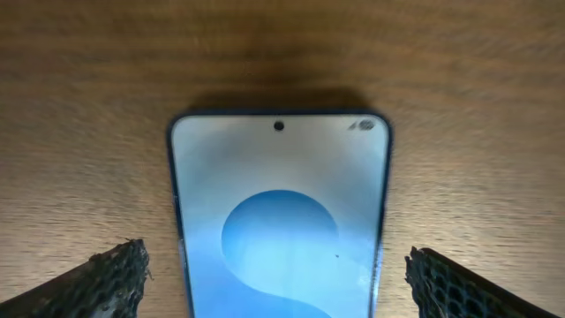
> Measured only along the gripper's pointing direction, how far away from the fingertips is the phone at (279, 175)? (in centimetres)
The fingertips would come level with the phone at (279, 175) after a forward move of 1.7 centimetres.
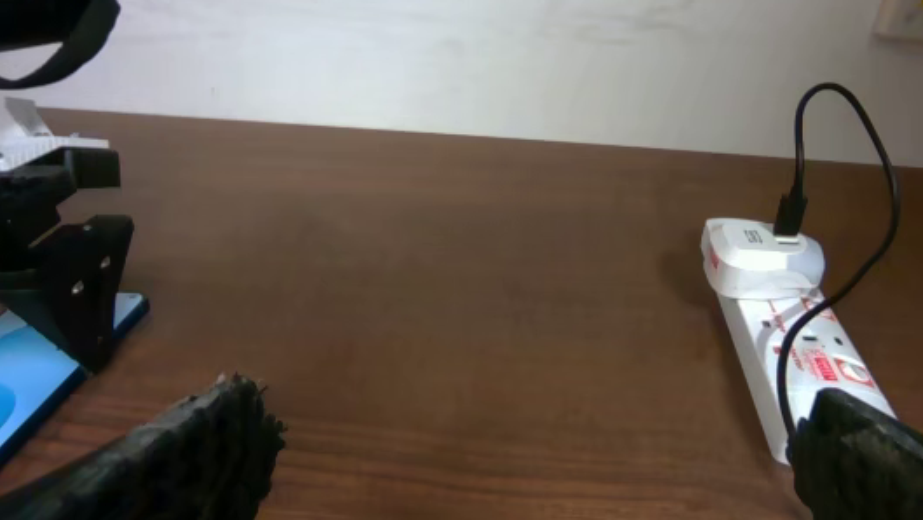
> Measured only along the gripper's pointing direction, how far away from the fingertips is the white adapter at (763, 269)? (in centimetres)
The fingertips would come level with the white adapter at (763, 269) after a forward move of 22.8 centimetres.
